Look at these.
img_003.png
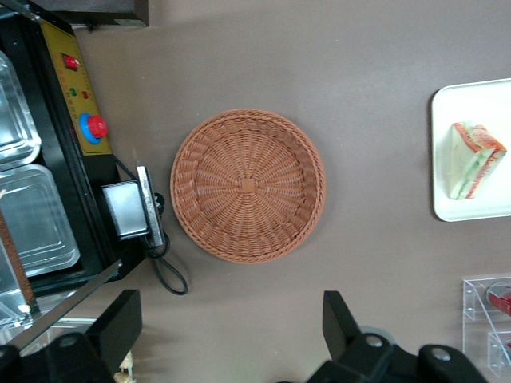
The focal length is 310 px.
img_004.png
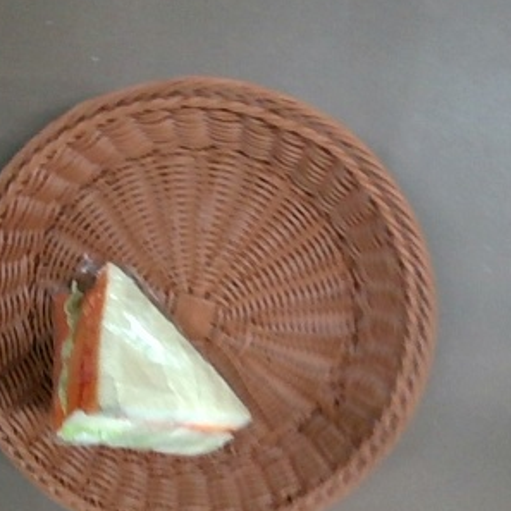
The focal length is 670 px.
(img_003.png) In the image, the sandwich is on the right.
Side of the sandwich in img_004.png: left.
